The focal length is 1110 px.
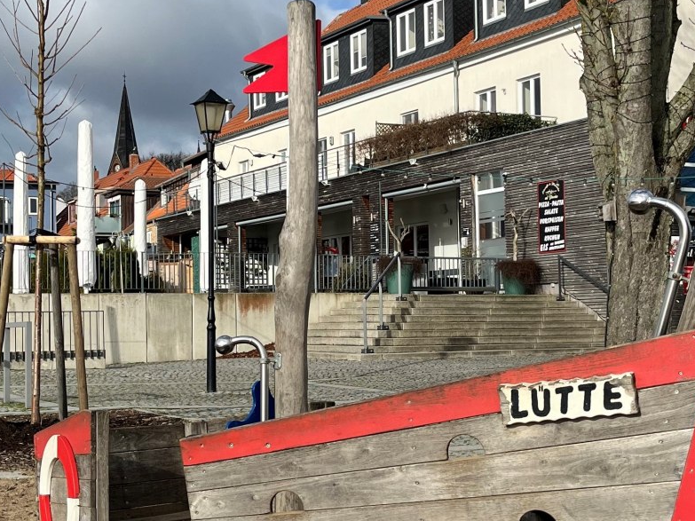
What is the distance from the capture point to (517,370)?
337 cm

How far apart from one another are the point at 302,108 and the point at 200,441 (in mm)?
1972

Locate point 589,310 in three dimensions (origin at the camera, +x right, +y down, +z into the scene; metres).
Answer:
(5.65, 1.16, 25.89)

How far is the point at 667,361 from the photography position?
10.1 ft

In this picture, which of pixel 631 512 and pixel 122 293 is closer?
pixel 631 512

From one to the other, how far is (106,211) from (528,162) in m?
47.0

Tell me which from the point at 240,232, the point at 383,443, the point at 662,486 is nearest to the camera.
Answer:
the point at 662,486

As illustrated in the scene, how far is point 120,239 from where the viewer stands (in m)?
37.9

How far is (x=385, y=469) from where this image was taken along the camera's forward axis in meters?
3.68

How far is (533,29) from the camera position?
2958 cm

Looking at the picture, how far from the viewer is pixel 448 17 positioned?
34.6 meters

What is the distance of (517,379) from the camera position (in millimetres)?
3337

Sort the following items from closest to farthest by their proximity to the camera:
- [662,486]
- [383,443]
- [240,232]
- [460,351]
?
1. [662,486]
2. [383,443]
3. [460,351]
4. [240,232]

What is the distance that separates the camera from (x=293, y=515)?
157 inches

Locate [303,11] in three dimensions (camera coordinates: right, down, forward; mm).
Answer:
(-225, -1262, 5672)

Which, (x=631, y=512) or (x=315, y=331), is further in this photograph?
(x=315, y=331)

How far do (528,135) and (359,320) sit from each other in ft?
21.9

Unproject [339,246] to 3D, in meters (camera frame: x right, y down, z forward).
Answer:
(-0.28, -0.51, 39.89)

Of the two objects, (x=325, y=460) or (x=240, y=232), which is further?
(x=240, y=232)

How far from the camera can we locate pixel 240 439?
4126mm

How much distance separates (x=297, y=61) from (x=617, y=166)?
6.71 metres

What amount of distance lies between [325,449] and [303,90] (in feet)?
7.60

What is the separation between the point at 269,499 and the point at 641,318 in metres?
7.81
